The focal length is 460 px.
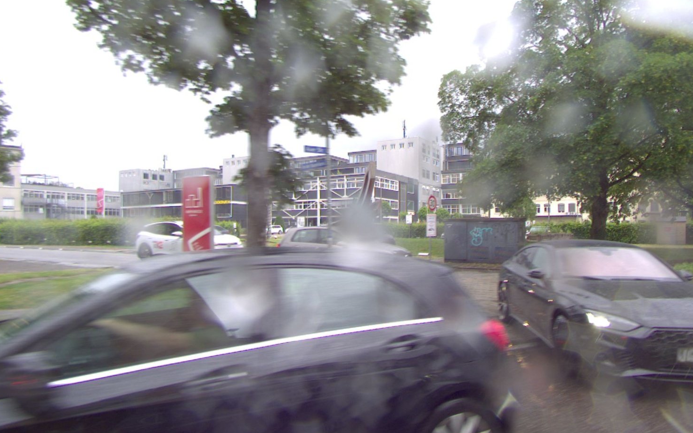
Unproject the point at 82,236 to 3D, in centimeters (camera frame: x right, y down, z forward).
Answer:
(-2192, 156, 3880)

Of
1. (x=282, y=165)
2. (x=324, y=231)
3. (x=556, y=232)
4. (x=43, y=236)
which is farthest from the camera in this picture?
(x=43, y=236)

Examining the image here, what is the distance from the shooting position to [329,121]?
319 inches

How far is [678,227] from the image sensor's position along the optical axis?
35.0m

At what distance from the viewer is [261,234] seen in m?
6.65

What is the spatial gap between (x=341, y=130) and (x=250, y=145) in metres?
1.90

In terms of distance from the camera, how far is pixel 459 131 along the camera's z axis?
2538 cm

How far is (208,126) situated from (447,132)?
19460 mm

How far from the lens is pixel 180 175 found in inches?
480

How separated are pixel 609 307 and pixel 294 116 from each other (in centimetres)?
576

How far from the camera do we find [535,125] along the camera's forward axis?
17.6m

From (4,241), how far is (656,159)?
54078 mm

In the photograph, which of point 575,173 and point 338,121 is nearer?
point 338,121

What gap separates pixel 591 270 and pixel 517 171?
1324 cm

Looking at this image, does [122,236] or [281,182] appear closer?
[281,182]

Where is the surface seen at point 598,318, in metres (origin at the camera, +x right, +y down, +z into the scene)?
(2.49, 0.97, 4.53)

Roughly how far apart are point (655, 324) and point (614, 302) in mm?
383

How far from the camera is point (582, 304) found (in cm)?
467

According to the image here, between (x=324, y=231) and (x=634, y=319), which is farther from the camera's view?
(x=324, y=231)

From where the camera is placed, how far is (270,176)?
7176mm

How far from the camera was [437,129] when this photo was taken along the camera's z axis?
24.8 meters

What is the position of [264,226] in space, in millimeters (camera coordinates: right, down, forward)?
(-1206, 145, 6827)

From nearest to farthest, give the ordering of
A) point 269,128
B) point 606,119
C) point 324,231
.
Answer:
1. point 269,128
2. point 324,231
3. point 606,119
